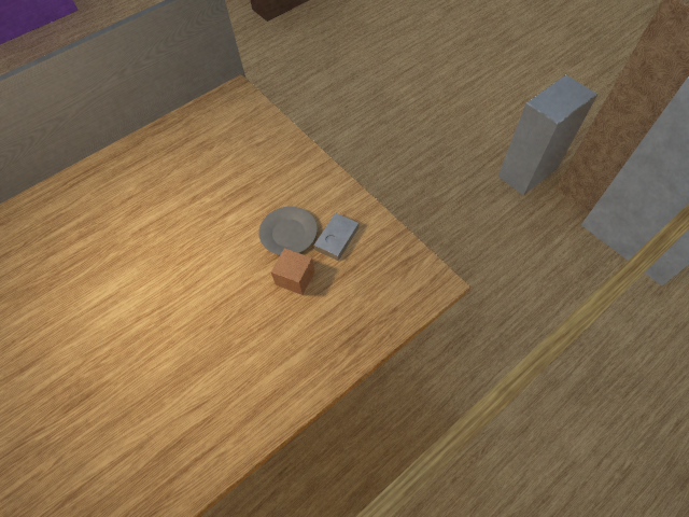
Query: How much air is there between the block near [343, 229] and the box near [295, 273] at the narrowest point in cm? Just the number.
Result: 5.4
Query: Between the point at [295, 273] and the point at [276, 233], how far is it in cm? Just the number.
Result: 18.3
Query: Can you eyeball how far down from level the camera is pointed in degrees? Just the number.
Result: 60
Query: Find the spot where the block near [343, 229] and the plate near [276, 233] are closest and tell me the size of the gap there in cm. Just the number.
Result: 1.0
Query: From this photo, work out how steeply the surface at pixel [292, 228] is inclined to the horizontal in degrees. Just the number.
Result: 0
